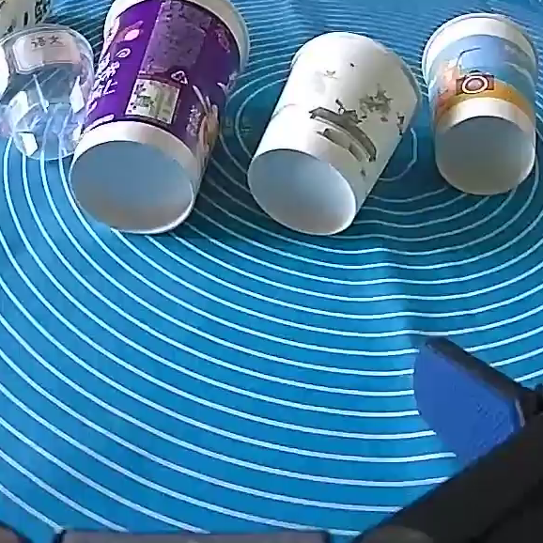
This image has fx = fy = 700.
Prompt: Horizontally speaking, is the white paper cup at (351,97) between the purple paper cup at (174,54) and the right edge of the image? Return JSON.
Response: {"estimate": "yes"}

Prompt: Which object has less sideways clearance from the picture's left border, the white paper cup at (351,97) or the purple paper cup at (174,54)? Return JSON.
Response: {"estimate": "the purple paper cup"}

